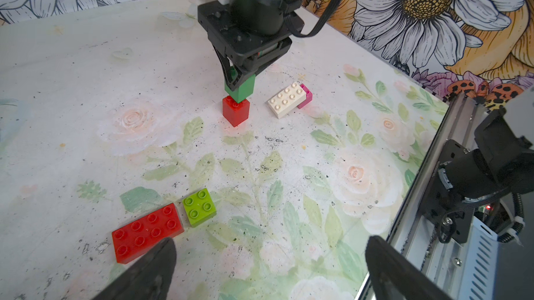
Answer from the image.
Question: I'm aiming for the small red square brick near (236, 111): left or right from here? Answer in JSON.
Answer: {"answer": "left"}

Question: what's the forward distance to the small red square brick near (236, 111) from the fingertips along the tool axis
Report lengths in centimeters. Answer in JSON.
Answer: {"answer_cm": 22.5}

